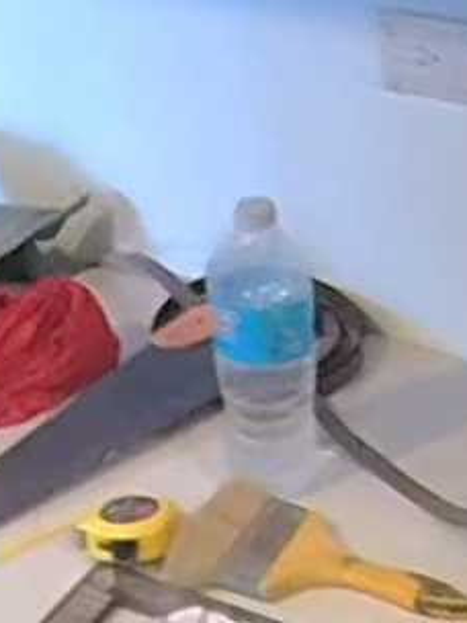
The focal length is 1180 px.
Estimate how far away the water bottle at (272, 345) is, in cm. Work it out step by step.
Opposite edges: (254, 196), (272, 492)
Real size: about 23.5 cm
Size in pixels = sqrt((272 - 254)^2 + (492 - 196)^2) = 297 px
Distance from the camera = focal length * real size / size in pixels = 1180 * 23.5 / 297 = 93.4 cm
